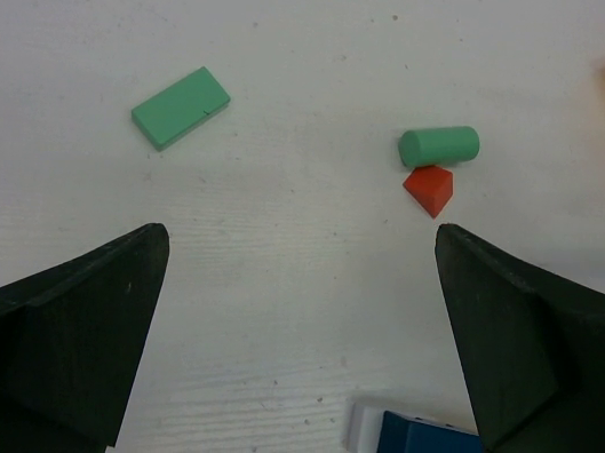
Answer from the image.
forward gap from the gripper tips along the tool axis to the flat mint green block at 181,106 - 0.150 m
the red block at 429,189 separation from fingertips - 0.220 m
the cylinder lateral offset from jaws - right 0.101 m
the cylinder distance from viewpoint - 0.345 m
